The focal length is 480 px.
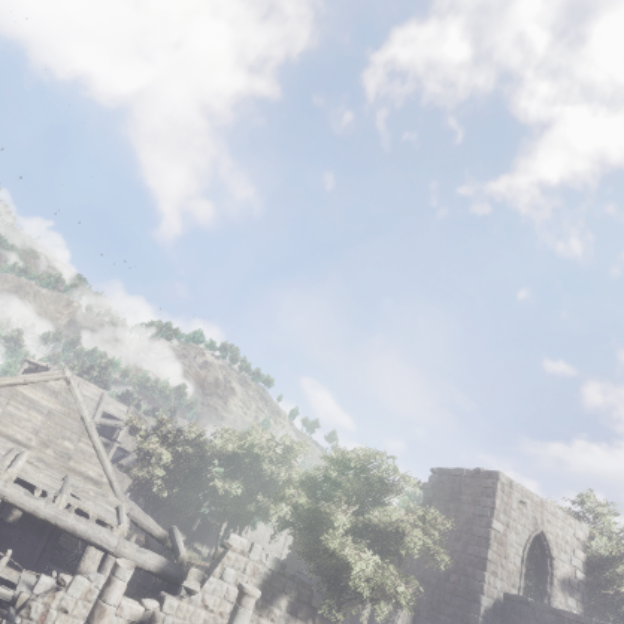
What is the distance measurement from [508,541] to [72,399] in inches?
775

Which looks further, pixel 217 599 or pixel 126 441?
pixel 126 441

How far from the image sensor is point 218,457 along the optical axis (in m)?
29.4

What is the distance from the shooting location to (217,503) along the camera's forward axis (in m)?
30.3

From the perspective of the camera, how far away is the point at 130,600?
14578 mm

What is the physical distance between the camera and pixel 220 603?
15.6 m

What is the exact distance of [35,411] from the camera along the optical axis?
58.0 feet

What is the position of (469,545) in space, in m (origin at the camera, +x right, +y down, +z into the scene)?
(6.67, 10.09, 23.87)

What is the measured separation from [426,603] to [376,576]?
907 cm

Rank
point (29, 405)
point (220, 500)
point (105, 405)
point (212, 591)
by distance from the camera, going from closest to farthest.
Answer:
point (212, 591), point (29, 405), point (220, 500), point (105, 405)

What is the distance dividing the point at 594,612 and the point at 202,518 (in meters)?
28.8

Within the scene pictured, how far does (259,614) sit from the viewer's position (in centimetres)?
1617

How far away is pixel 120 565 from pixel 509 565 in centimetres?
1794

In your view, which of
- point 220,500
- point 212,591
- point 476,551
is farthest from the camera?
point 220,500

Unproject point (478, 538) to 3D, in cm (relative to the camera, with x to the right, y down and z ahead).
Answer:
(702, 968, 2370)

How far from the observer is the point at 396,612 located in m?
25.4

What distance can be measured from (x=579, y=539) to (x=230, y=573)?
18.4 metres

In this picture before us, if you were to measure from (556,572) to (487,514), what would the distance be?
4.13m

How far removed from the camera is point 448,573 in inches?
943

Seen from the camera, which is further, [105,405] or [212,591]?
[105,405]

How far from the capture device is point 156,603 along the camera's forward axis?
14.7 meters

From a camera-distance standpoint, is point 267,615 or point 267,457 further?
point 267,457

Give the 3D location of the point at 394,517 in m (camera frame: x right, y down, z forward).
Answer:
(2.55, 6.66, 17.49)
